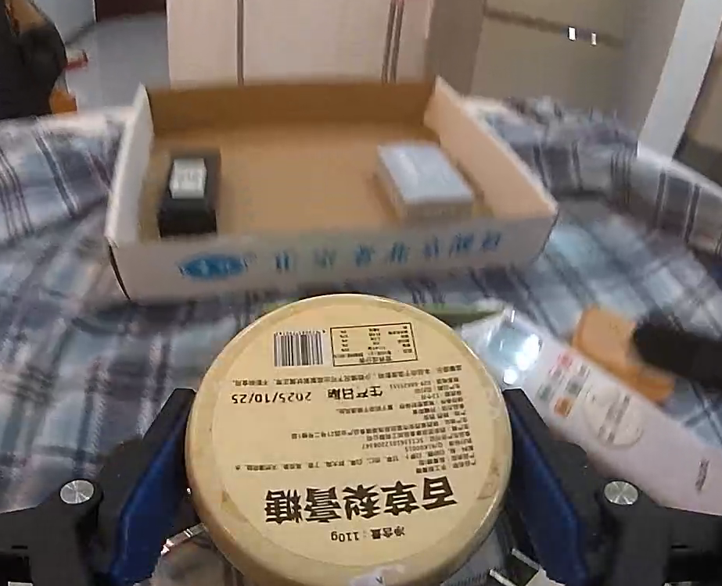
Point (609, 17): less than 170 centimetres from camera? yep
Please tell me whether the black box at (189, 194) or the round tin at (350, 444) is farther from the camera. black box
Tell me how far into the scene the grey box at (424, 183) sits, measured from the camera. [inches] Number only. 11.5
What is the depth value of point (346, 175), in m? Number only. 0.318
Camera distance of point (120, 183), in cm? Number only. 21.8
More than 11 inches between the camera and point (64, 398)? nope
